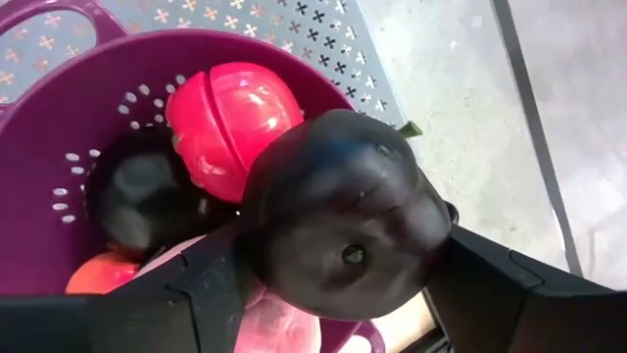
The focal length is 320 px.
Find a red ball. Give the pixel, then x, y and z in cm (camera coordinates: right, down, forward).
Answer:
(230, 124), at (-2.7, -1.7, 10.6)

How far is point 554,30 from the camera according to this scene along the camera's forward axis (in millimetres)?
1438

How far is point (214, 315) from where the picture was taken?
0.070 metres

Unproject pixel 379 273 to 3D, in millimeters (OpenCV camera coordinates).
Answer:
(16, 24, 77)

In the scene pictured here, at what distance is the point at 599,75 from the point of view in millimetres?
1538

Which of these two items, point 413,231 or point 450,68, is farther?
point 450,68

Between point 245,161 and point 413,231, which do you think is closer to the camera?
point 413,231

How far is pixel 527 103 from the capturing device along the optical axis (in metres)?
1.444

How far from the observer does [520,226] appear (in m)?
1.525

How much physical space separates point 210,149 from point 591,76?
80.21 inches

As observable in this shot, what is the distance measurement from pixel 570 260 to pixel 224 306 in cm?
212.4

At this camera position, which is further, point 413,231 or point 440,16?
point 440,16

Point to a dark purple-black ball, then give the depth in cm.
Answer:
(342, 212), 7.3 cm

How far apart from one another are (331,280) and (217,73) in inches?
3.07

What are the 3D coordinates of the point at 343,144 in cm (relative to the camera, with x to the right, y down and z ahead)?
(0.8, -0.7, 7.8)

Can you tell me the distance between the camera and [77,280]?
120 mm

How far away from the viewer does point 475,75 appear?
135.0 centimetres

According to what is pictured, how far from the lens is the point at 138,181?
11.9cm

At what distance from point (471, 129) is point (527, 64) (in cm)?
40.9
